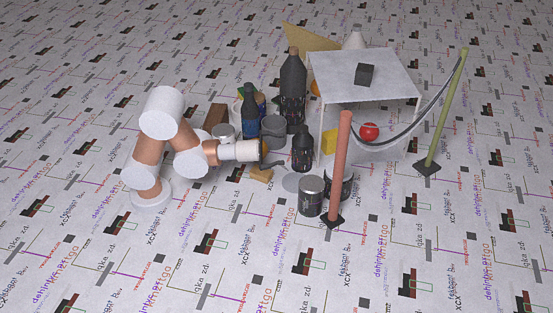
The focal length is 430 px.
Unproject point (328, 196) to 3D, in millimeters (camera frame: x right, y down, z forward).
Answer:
(155, 118, 1274)

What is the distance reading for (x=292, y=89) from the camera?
1.383m

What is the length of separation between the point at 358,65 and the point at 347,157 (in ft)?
1.015

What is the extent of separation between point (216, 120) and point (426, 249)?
2.486 feet

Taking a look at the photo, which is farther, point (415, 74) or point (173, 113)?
point (415, 74)

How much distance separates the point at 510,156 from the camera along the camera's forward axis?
4.686ft

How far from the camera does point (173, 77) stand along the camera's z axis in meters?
1.779

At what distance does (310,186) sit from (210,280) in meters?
0.358

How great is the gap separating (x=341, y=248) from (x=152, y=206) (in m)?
0.546

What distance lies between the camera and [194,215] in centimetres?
125.0

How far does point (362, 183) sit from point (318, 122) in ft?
1.029

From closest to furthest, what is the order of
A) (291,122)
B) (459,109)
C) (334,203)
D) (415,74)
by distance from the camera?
(334,203), (291,122), (459,109), (415,74)

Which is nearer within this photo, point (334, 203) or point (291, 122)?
point (334, 203)

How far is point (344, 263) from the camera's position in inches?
44.56

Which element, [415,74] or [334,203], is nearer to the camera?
[334,203]

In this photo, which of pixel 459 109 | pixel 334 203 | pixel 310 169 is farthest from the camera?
pixel 459 109

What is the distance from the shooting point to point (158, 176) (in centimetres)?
123.2

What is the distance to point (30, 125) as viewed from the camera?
1555mm

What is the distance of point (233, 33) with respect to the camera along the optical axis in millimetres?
2058

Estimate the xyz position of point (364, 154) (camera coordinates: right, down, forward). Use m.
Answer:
(0.290, -0.005, 1.425)

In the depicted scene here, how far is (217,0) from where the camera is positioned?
7.660 feet

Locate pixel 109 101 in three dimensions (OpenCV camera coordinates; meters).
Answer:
(-0.644, -0.212, 1.661)

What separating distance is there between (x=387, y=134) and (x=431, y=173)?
22.1 cm
